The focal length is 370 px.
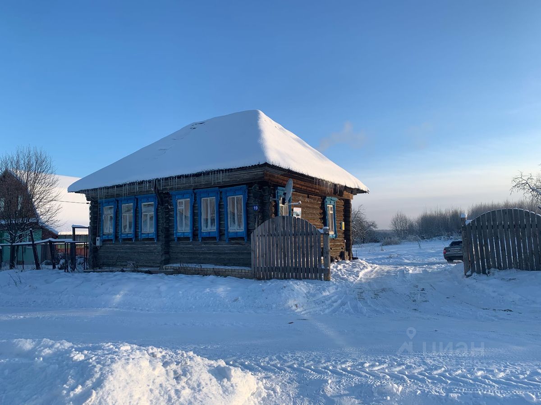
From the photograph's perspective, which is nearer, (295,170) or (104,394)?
(104,394)

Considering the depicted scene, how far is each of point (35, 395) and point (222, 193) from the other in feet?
33.6

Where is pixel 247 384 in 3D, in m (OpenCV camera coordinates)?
(-0.24, 1.90, 3.87)

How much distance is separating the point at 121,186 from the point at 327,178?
27.8 ft

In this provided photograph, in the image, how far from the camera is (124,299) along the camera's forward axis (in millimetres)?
9992

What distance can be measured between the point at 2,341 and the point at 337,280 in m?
8.17

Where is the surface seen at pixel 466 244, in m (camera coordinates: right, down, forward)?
(5.54, 1.19, 10.45)

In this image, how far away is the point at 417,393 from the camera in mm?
3754

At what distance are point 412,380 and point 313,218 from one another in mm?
11515

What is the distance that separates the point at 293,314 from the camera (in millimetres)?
8070

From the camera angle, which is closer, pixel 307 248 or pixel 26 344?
pixel 26 344

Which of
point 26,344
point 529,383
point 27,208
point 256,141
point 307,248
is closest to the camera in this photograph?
point 529,383

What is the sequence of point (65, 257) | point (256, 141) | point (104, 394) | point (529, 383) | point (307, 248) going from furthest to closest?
point (65, 257) → point (256, 141) → point (307, 248) → point (529, 383) → point (104, 394)

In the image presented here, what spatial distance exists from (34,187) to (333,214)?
2024cm

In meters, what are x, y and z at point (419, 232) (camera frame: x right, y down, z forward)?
(26.88, 5.41, 66.62)

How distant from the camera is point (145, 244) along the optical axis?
602 inches

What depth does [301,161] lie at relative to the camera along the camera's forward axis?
1388cm

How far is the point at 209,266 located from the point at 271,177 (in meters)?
3.77

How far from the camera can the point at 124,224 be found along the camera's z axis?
52.4 ft

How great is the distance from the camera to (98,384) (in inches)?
132

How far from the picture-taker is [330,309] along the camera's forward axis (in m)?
8.27

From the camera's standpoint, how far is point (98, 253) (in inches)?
659
